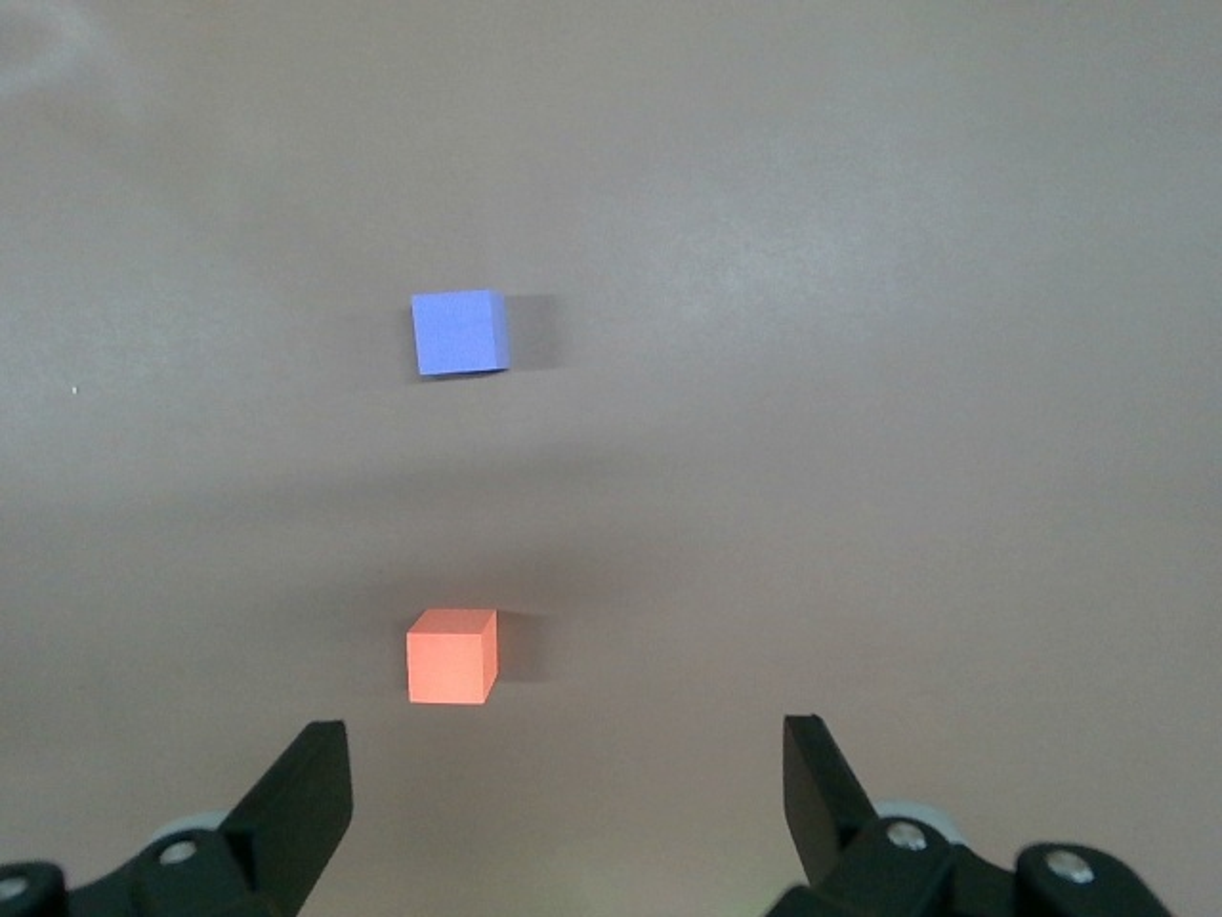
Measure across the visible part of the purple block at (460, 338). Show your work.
Real size ≈ 6.2 cm
Endpoints: (457, 290), (463, 374)
Apparent size = √((463 − 457)² + (374 − 290)²) = 84 px
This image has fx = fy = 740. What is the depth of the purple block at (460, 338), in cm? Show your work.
Distance = focal length × real size ÷ apparent size = 740 × 6.2 ÷ 84 = 54.6 cm
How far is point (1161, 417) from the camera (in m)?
0.600
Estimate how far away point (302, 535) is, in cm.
64.8
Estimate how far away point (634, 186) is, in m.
0.589
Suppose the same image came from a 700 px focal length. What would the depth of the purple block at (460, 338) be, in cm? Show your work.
Distance = focal length × real size ÷ apparent size = 700 × 6.2 ÷ 84 = 51.7 cm
